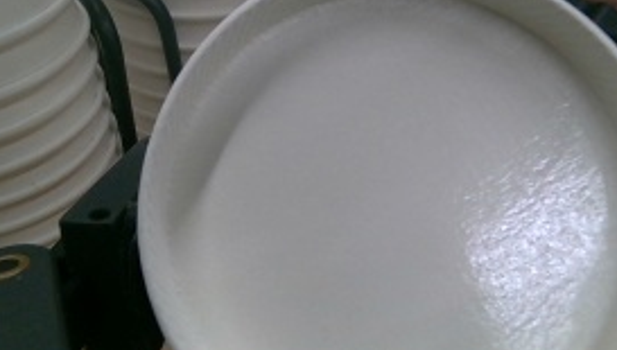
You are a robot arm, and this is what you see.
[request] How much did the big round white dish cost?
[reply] Can't tell from the photo.
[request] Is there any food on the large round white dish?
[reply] No, it's empty.
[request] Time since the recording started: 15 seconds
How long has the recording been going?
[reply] The recording has been going for 15 seconds.
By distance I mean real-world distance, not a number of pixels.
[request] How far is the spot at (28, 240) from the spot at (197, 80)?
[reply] That's roughly 6 inches.
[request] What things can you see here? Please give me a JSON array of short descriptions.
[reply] ["round white plate or shallow dish", "stacks of white rimmed dishes", "dark curved bars", "dark block-like parts with holes"]
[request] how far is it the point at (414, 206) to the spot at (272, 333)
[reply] My estimate is 1 inch.
